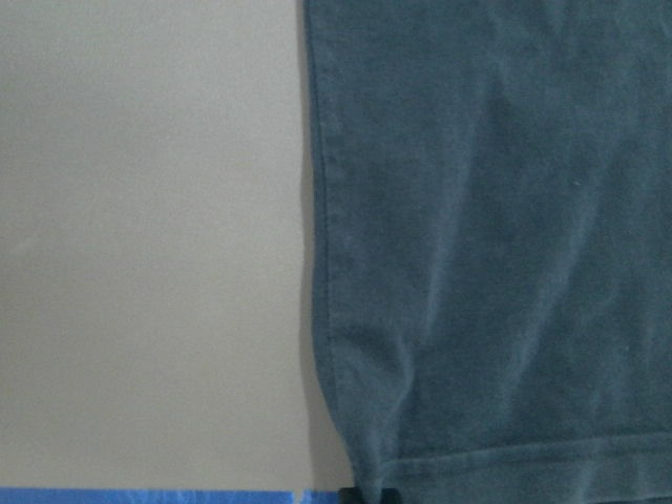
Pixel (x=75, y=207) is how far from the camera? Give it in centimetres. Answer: In camera coordinates, pixel (x=75, y=207) has a depth of 15.6 cm.
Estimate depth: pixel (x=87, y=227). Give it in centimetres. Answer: Pixel (x=87, y=227) sits 15.6 cm from the camera.
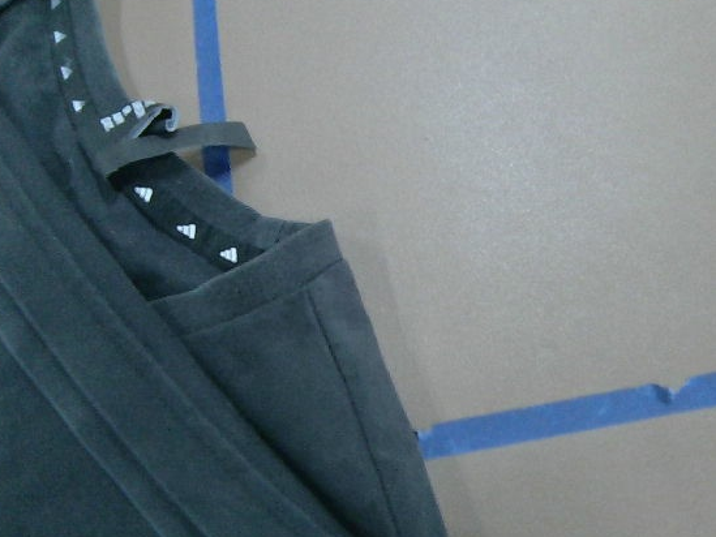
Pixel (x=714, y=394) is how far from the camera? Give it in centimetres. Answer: In camera coordinates, pixel (x=714, y=394) has a depth of 17.8 cm.
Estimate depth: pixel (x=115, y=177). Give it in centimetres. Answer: Pixel (x=115, y=177) sits 21.6 cm from the camera.
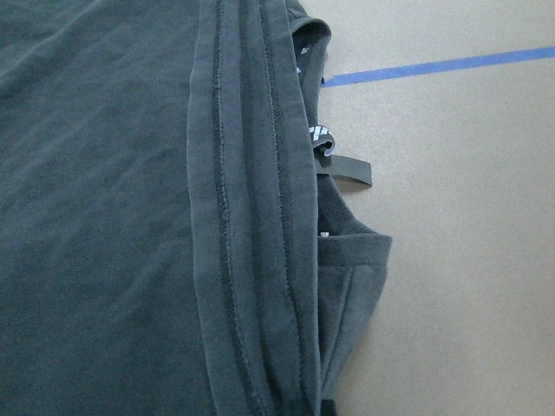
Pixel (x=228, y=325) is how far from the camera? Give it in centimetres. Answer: In camera coordinates, pixel (x=228, y=325) has a depth of 19.2 cm.
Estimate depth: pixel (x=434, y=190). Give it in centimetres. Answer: Pixel (x=434, y=190) sits 23.5 cm from the camera.
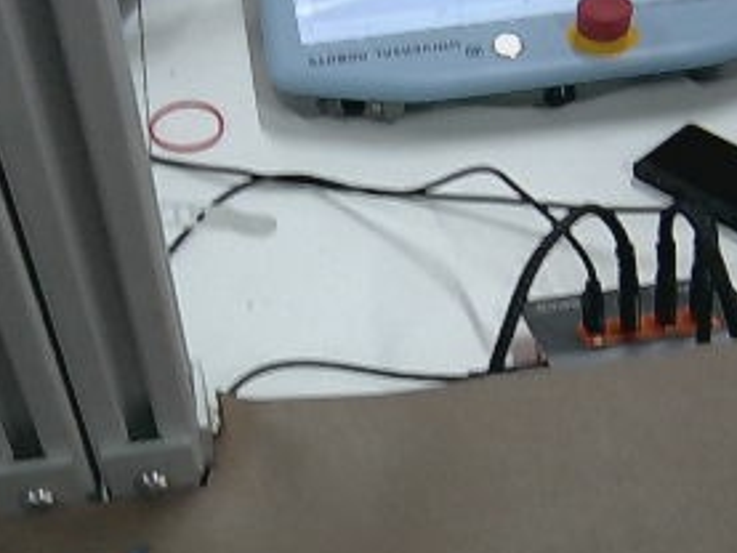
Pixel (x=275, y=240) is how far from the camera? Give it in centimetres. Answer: In camera coordinates, pixel (x=275, y=240) has a depth of 59.9 cm.
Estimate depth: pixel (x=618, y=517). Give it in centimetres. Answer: Pixel (x=618, y=517) sits 35.3 cm from the camera.
